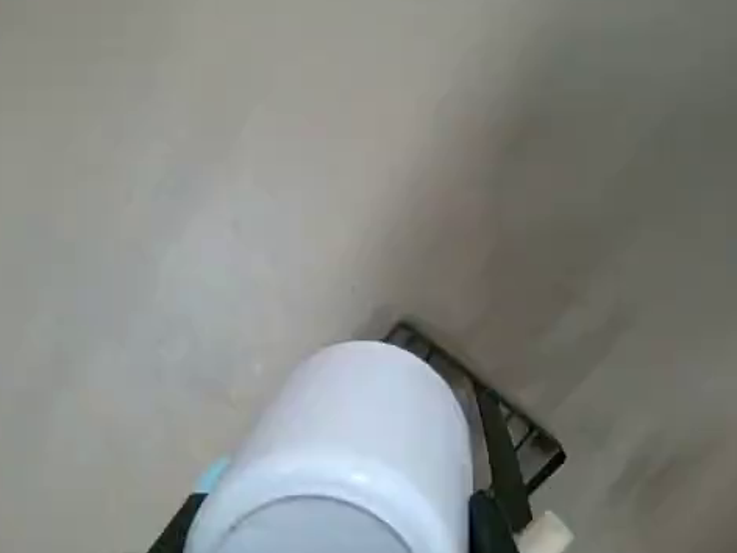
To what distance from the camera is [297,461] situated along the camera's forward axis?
0.384ft

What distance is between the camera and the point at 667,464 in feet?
1.22

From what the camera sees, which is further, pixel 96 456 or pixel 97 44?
pixel 96 456

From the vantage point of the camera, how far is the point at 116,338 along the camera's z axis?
38.3 cm

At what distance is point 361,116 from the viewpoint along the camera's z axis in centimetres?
35.4

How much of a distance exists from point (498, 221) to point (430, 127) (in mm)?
67

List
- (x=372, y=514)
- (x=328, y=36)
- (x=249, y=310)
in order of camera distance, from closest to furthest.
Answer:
1. (x=372, y=514)
2. (x=328, y=36)
3. (x=249, y=310)

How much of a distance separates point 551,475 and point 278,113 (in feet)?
0.91

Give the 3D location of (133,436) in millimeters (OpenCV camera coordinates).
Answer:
(-154, 105, 392)

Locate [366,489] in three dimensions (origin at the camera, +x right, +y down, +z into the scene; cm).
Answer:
(0.0, 4.1, 11.4)

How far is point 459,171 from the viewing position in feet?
1.16

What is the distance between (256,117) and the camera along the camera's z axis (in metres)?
0.36

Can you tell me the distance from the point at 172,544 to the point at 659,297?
324mm

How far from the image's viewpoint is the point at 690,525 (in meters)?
0.38

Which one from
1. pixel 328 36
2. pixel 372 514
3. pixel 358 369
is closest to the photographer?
pixel 372 514

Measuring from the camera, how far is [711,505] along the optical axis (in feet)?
1.22

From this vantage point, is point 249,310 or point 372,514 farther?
point 249,310

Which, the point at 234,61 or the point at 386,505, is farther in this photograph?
the point at 234,61

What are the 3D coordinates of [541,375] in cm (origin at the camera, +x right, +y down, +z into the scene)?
(10.7, 6.1, 36.9)

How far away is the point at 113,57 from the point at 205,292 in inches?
5.67

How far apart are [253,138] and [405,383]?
0.24 meters

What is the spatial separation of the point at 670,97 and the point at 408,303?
187mm

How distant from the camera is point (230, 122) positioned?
0.36 metres
